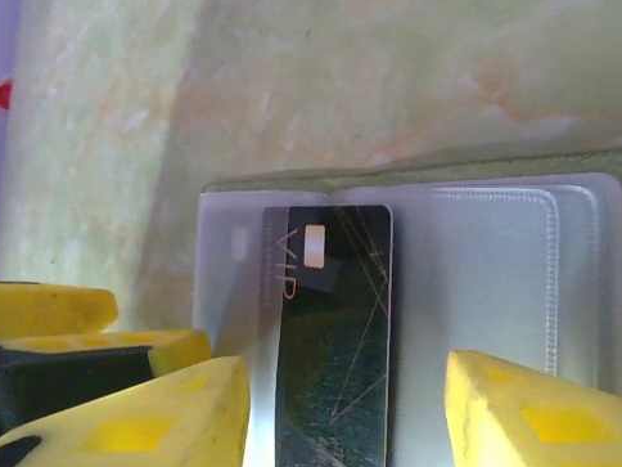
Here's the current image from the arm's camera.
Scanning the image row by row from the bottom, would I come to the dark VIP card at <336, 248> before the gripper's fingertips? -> no
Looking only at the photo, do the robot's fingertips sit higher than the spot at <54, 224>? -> no
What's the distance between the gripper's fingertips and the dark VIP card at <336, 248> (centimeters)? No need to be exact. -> 5
